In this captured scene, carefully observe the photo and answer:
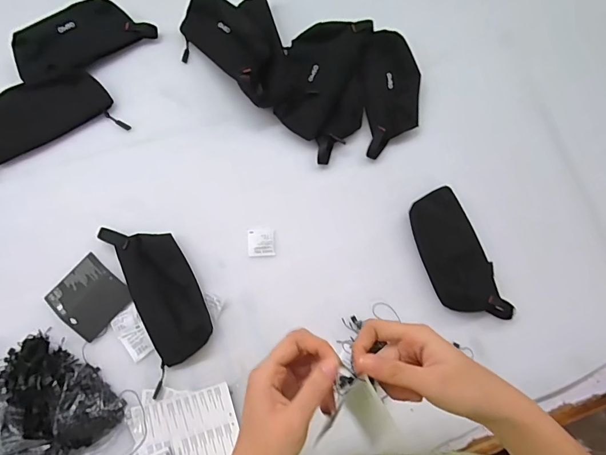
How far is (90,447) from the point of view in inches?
19.85

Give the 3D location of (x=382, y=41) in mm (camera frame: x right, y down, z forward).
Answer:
(131, -306, 639)

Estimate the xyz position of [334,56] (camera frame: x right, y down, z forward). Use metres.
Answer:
(0.050, -0.269, 0.609)

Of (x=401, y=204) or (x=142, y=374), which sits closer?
(x=142, y=374)

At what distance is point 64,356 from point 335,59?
584 millimetres

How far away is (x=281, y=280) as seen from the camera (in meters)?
0.585

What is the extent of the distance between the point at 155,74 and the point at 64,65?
133 millimetres

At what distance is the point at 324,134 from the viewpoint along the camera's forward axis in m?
0.613

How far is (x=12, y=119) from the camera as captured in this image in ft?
1.944

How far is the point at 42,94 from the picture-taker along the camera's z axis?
60.4cm

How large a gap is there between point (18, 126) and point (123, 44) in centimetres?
20.9

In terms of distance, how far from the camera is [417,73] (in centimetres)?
64.0

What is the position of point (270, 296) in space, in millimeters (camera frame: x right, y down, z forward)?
(-49, 103, 579)

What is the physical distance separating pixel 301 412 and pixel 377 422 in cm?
31.4

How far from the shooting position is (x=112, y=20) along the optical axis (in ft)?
2.104

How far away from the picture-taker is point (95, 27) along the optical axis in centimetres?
62.9

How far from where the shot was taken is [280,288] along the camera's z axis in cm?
58.3

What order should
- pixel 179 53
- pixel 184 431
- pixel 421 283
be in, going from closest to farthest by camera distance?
pixel 184 431 → pixel 421 283 → pixel 179 53

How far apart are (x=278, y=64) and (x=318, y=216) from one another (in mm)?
235

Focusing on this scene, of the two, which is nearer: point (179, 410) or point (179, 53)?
point (179, 410)

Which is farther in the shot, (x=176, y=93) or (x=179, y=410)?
(x=176, y=93)

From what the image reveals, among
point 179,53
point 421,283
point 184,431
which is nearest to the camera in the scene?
point 184,431

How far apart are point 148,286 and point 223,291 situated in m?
0.105
